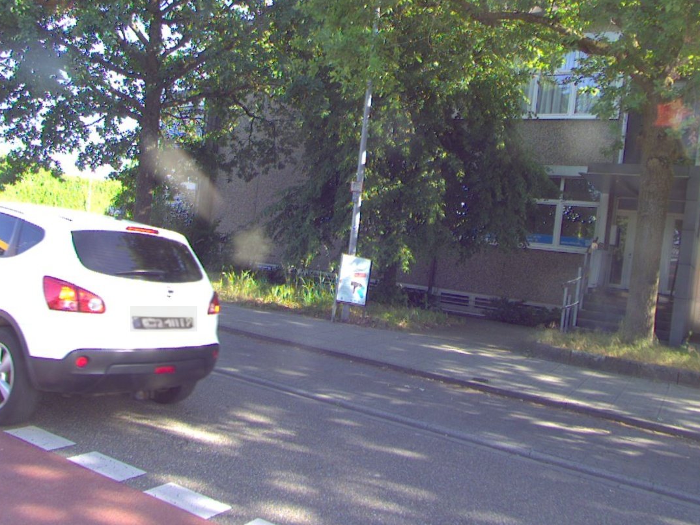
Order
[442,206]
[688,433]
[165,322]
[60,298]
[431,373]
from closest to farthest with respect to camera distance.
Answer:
[60,298] < [165,322] < [688,433] < [431,373] < [442,206]

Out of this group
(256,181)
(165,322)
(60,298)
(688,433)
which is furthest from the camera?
(256,181)

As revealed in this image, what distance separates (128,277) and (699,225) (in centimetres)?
1392

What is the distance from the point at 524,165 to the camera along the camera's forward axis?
14.5 metres

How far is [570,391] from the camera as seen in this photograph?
8.44m

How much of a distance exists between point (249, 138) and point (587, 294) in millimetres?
13876

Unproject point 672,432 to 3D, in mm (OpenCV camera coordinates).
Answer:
(3514, 1784, 7167)

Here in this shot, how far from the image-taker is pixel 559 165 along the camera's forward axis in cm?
1910

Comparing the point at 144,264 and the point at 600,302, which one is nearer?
the point at 144,264

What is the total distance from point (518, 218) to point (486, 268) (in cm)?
523

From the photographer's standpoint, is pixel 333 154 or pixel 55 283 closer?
pixel 55 283

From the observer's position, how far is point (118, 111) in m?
16.6

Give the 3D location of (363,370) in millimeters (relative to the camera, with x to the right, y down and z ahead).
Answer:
(169, 1384, 8607)

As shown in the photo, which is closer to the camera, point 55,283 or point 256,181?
point 55,283

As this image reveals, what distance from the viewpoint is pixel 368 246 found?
14.0 m

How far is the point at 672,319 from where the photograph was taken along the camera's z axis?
15.3 meters

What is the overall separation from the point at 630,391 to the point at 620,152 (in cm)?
1120

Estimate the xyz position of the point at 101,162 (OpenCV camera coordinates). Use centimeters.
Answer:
(-807, -312, 2057)

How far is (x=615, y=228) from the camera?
18.3m

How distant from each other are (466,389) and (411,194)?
6574 mm

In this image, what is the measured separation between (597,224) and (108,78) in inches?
545

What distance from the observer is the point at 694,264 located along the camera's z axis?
47.5ft

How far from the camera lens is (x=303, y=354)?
30.2 ft
